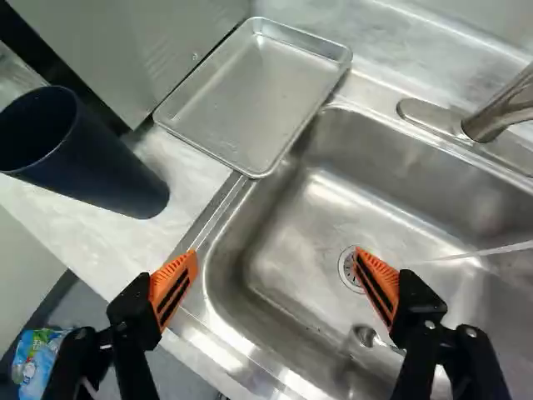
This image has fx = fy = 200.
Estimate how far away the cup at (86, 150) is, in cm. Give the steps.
True span ≈ 8.1 cm
Opposite edges: (70, 196), (98, 117)
Span in pixels = sqrt((98 - 70)^2 + (196 - 117)^2) = 84 px
Distance = focal length * true span / span in pixels = 200 * 8.1 / 84 = 19.3 cm
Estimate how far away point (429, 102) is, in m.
0.36
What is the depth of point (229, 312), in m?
0.28
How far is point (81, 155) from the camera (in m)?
0.17
